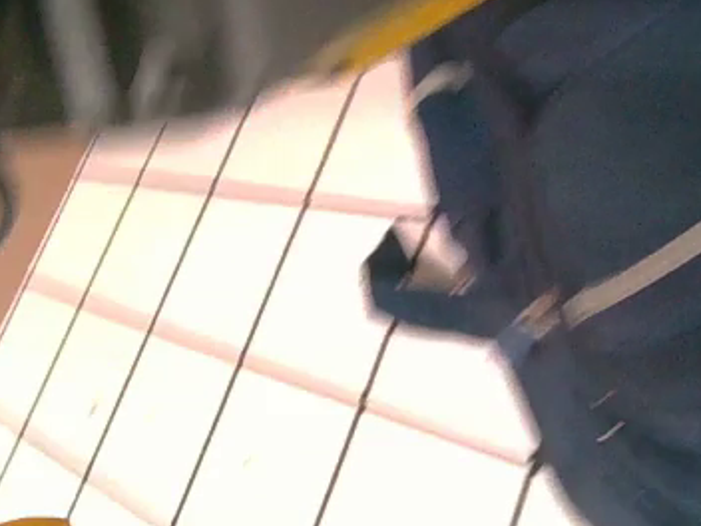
The photo places point (506, 32) at a depth of 32.5 cm.
Seen from the camera, point (26, 471) lies at a depth of 56.0 cm.
distance from point (180, 297) to point (506, 32) is roughly 28.7 cm
The distance between the lens and point (148, 100) is 9.9 cm.
Compared with point (606, 24), point (194, 194) is farther from the lens by 27.1 cm.
